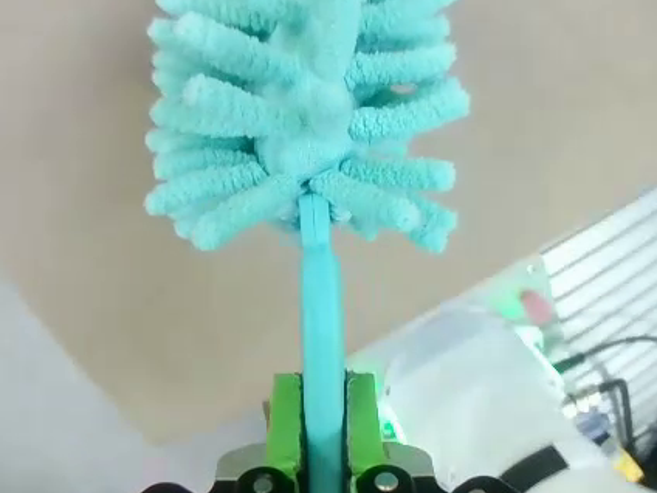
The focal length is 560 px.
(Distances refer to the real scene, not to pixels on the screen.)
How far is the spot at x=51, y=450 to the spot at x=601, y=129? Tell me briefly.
Estimated: 143.5 cm.
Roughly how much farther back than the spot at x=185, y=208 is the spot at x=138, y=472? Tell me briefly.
The spot at x=138, y=472 sits 121.2 cm further back.
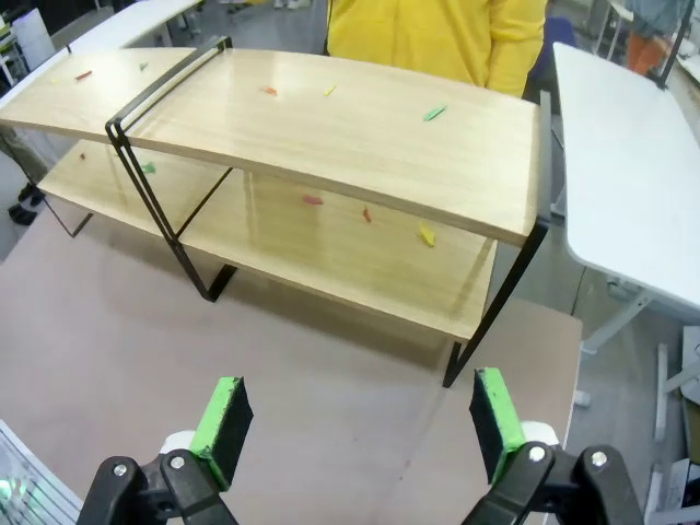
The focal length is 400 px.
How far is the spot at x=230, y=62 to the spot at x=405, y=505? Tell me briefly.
Estimated: 61.0 cm.
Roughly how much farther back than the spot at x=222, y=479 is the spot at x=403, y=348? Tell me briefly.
The spot at x=403, y=348 sits 49.3 cm further back.
